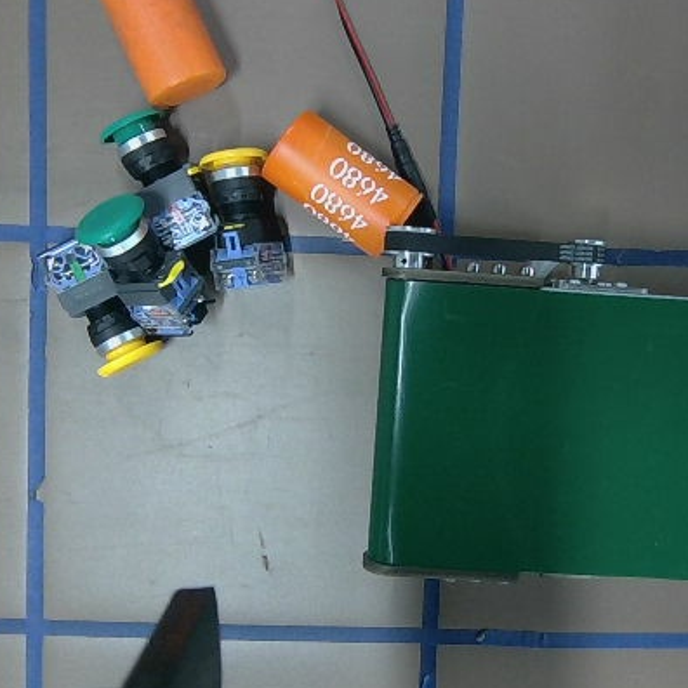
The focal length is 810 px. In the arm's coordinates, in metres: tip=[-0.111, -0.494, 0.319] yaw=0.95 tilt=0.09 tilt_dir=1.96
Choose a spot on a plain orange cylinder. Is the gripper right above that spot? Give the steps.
Plain orange cylinder: pixel (155, 16)
Spot straight below the gripper: (401, 406)
Error right in the picture ≈ -0.124 m
Error up in the picture ≈ 0.205 m
Picture right, in the arm's axes = (cos(yaw), sin(yaw)) = (cos(0.95), sin(0.95)) = (0.582, 0.813)
Picture up, in the arm's axes = (-sin(yaw), cos(yaw)) = (-0.813, 0.582)
Move = error right · picture right + error up · picture up = -0.124 · (0.582, 0.813) + 0.205 · (-0.813, 0.582) = (-0.239, 0.018) m
New position = tip + move = (-0.111, -0.494) + (-0.239, 0.018) = (-0.350, -0.476) m
Distance to move = √((-0.239)² + 0.018²) = 0.240 m
Lined up (within 0.02 m)? 0.240 ≥ 0.02, so no
